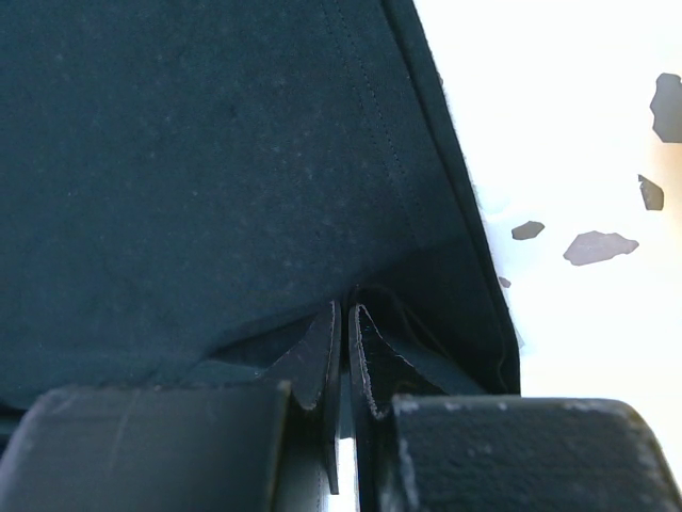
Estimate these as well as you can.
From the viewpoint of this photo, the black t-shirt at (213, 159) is 16.8cm away.
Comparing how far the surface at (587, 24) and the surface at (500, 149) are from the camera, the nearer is the surface at (587, 24).
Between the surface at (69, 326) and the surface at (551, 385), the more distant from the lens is the surface at (69, 326).
